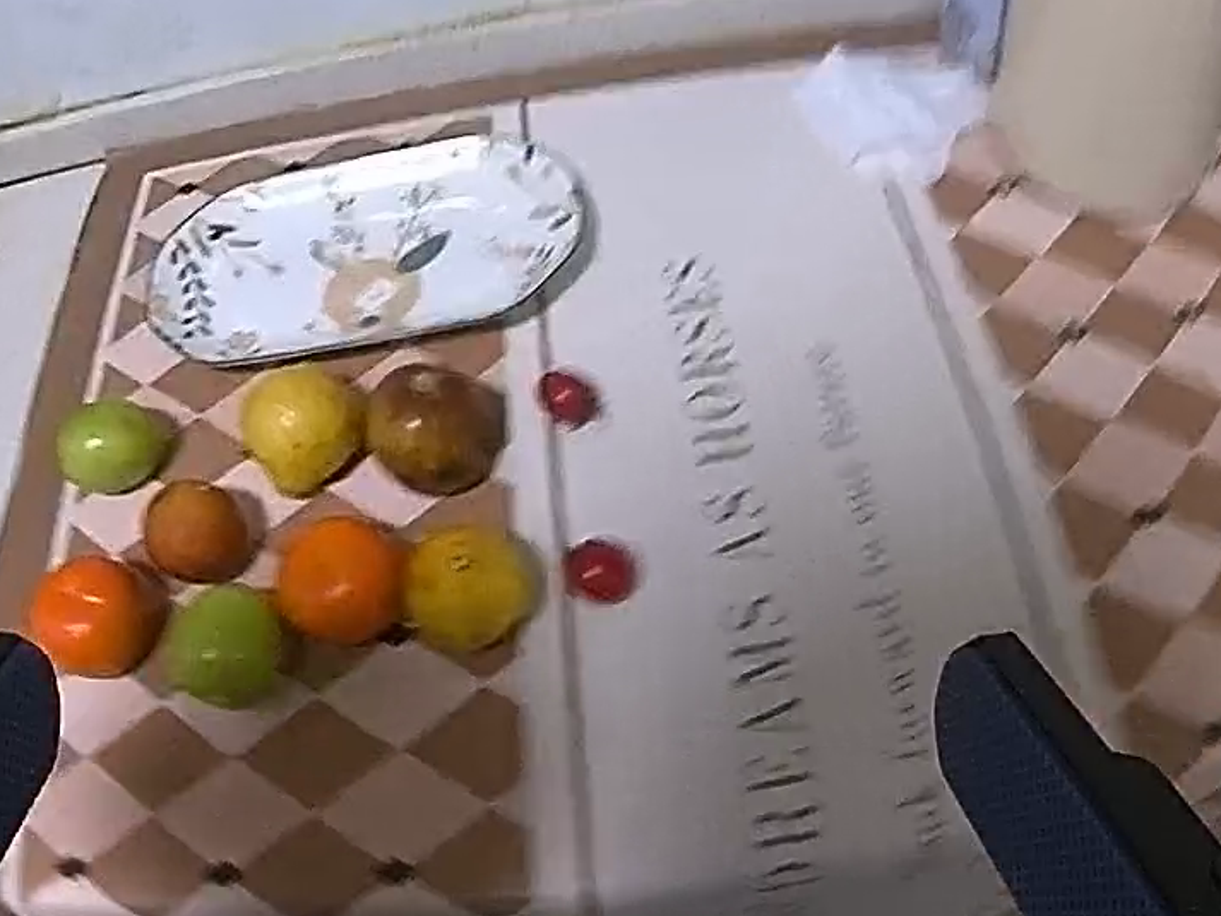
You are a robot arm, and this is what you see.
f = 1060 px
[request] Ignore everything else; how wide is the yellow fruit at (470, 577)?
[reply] 2.4 inches
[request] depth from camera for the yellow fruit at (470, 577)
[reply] 17.9 inches
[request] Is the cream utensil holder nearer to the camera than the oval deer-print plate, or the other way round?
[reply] the cream utensil holder
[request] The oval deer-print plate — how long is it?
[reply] 10.8 inches
